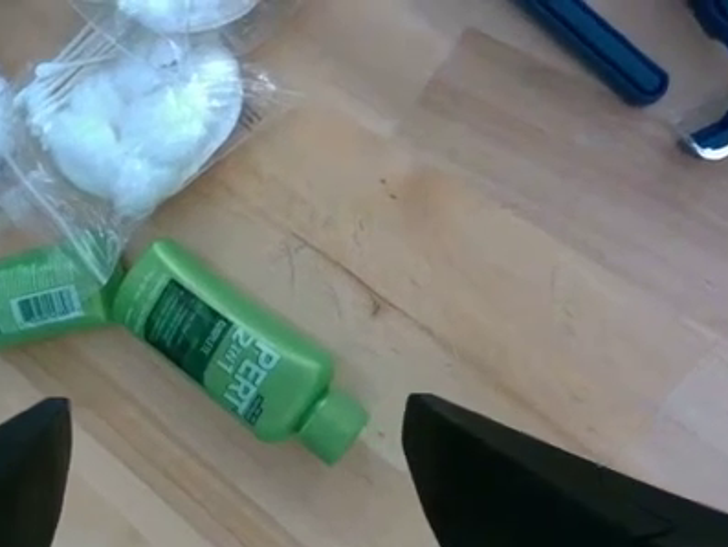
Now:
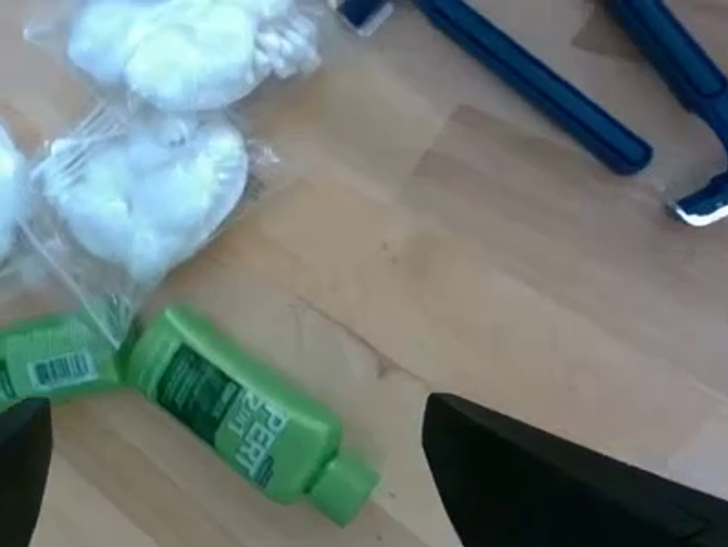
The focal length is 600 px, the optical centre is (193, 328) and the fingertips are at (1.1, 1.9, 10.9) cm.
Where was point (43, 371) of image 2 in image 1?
[27, 308]
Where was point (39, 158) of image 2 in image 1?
[22, 84]
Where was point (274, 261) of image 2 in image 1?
[267, 195]
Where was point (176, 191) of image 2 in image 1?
[167, 119]
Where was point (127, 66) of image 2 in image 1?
out of view
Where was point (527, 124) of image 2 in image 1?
[536, 50]
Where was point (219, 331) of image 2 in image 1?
[209, 267]
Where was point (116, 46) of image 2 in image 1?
out of view
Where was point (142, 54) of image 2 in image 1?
out of view
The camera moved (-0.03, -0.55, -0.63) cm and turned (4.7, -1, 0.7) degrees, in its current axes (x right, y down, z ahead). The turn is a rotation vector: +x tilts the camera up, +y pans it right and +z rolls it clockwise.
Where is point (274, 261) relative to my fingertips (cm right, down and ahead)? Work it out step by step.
Same point in image 1: (267, 195)
Lens distortion: small
With the camera's turn undone = (267, 195) rotated by (-4.7, 1, -0.7) degrees = (275, 245)
Shift in y = 245 - 261 = -16 px
Pixels from centre = 245 - 328 = -83 px
Depth = (focal length * move down - pixels from centre * move ahead) / shift = (600 * (-0.55) - (-83) * (-0.63)) / (-16) = (-330 - 52.29) / (-16) = -382.29 / (-16) = 23.9 cm
Right of the camera = (x - centre x) * depth / focal length = (274 - 193) * 23.9 / 600 = 3.2 cm
Down from the camera = (y - centre y) * depth / focal length = (261 - 328) * 23.9 / 600 = -2.7 cm
From the fingertips = (right, down, depth) - fingertips = (3.2, -2.7, 23.9) - (1.1, 1.9, 10.9) = (2.1, -4.6, 13.0) cm
If I closed now, would that point be between the fingertips? no
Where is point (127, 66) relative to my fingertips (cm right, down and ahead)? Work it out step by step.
Same point in image 1: out of view, so can't triangulate
Depth: about 22.0 cm
Right of the camera = (x - centre x) * depth / focal length = (127 - 193) * 22.0 / 600 = -2.4 cm
Down from the camera = (y - centre y) * depth / focal length = (66 - 328) * 22.0 / 600 = -9.6 cm
From the fingertips = (right, down, depth) - fingertips = (-2.4, -9.6, 22.0) - (1.1, 1.9, 10.9) = (-3.5, -11.5, 11.1) cm
If I closed now, would that point be between the fingertips? no
